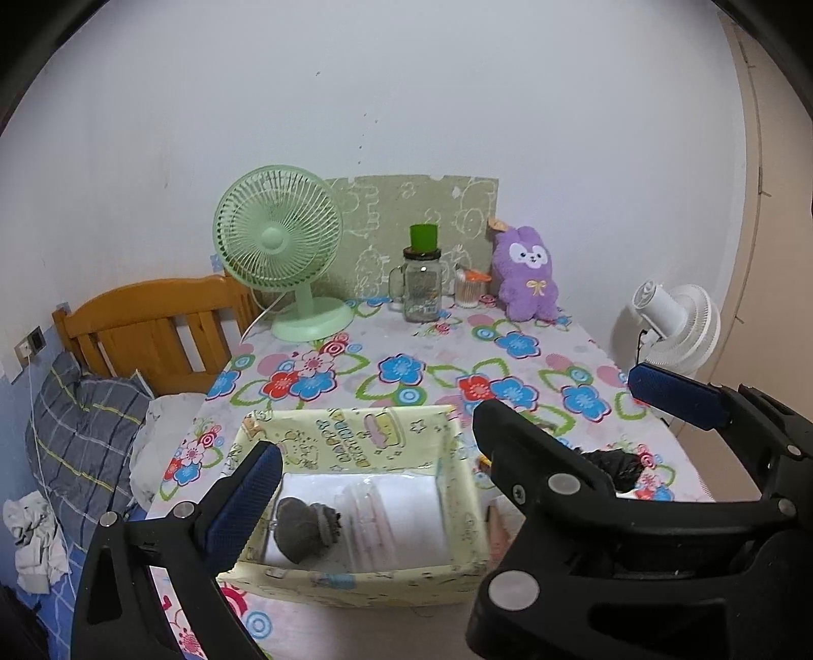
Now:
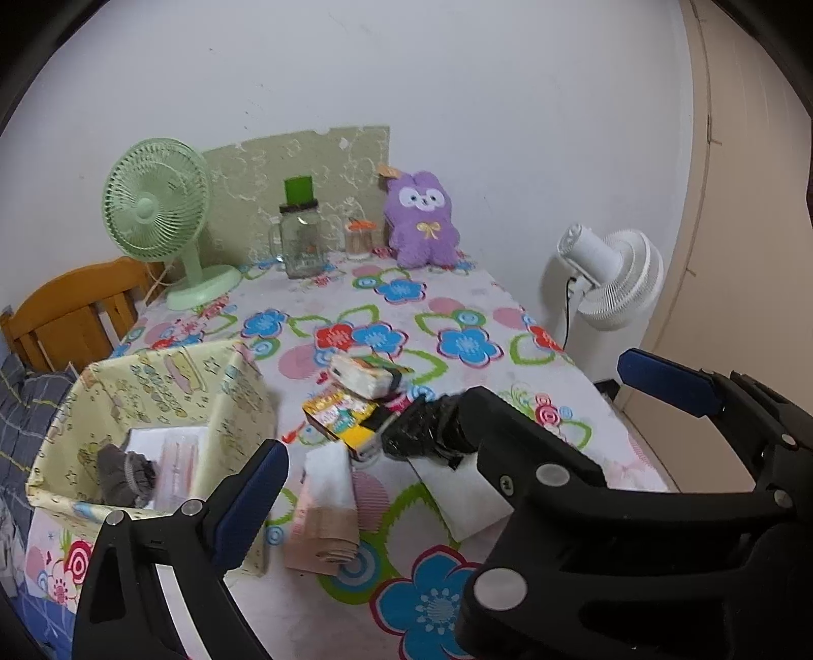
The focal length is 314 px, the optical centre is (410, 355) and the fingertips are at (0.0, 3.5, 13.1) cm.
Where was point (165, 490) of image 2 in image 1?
[365, 541]
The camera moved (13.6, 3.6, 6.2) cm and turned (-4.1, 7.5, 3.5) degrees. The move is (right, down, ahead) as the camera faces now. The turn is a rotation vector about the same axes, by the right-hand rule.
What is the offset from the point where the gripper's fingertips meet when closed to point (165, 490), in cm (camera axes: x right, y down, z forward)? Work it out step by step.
In image 1: (365, 541)
Lens distortion: too large to triangulate
Depth ≈ 18.0 cm
Right of the camera ≈ -20.1 cm
Down from the camera ≈ 11.1 cm
Offset = (right, down, depth) − fingertips = (-20.1, 11.1, 18.0) − (0.0, 3.5, 13.1) = (-20.1, 7.6, 4.9) cm
Between the fingers? no
